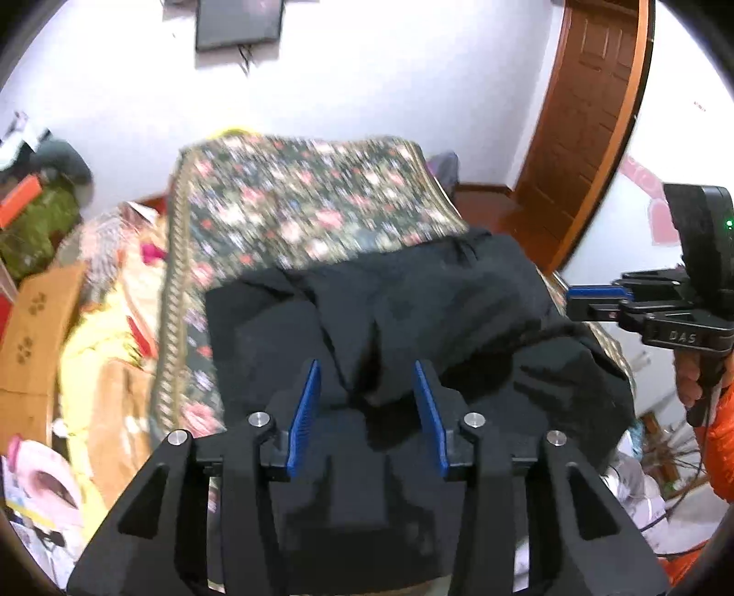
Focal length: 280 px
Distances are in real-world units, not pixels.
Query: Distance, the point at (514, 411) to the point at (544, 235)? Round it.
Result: 2.0 m
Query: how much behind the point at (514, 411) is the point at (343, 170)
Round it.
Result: 0.5 m
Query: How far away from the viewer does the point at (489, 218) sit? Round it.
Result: 1.8 m
